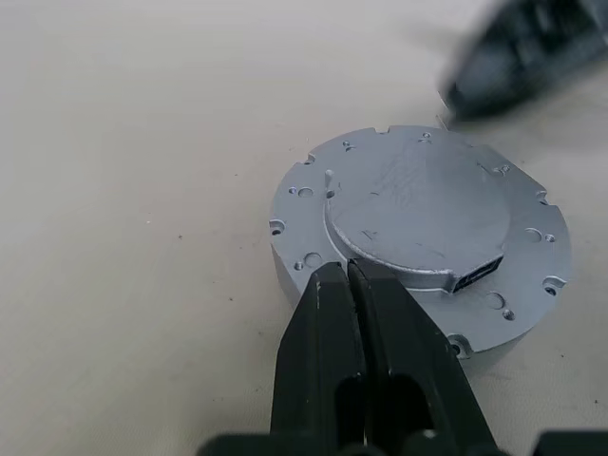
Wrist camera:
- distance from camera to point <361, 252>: 0.106 m
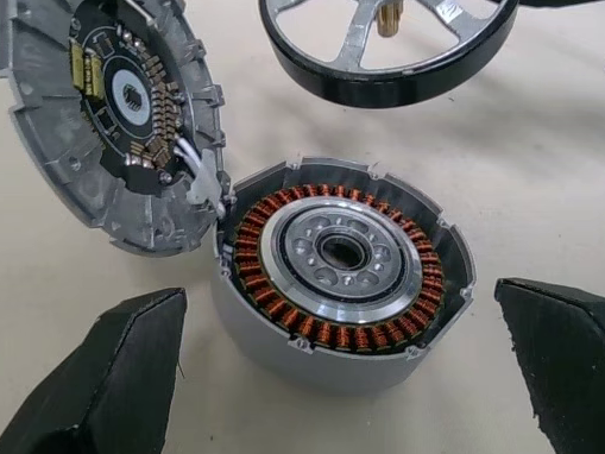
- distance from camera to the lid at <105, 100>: 0.106 m
